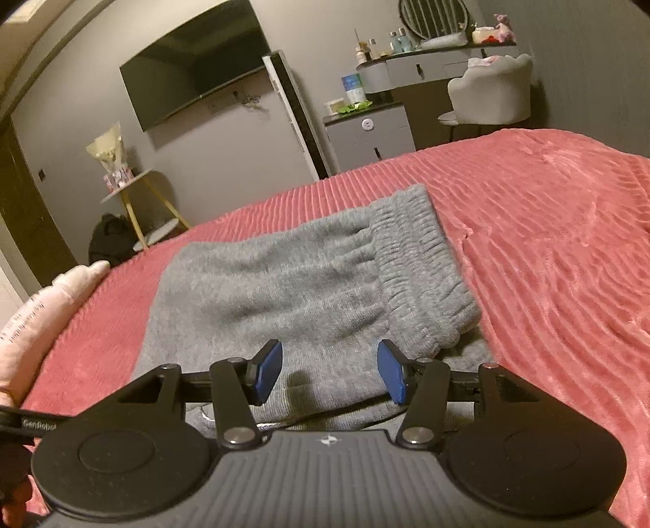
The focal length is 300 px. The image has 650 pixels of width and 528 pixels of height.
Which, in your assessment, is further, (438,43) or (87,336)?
(438,43)

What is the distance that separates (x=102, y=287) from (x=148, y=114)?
1539 millimetres

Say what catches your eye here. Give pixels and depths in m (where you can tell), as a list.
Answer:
- white chair (492, 89): 1.024 m
- side table (142, 176)
- pants (293, 284)
- wall TV (199, 69): 1.445 m
- cabinet (370, 134): 1.394 m
- pale pink pillow (37, 321)

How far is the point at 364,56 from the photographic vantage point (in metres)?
1.40

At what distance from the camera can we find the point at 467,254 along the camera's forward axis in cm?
28.3

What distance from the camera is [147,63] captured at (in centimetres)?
135.2

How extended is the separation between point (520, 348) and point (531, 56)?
174.4 cm

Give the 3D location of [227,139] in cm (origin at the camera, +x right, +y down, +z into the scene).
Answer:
(-67.2, -90.7, 180.3)

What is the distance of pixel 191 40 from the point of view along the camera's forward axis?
4.341ft

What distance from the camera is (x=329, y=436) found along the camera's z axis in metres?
0.06

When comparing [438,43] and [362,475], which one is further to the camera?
[438,43]

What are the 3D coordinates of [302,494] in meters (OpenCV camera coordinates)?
(-0.005, 0.038, 0.043)

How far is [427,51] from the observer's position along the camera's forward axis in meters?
1.15

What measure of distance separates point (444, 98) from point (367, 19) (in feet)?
2.27

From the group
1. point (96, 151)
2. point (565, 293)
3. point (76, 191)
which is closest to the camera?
point (565, 293)

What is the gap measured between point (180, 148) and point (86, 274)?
1.51 meters

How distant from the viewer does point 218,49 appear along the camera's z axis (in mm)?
1387

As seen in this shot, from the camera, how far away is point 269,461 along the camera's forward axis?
0.05 meters
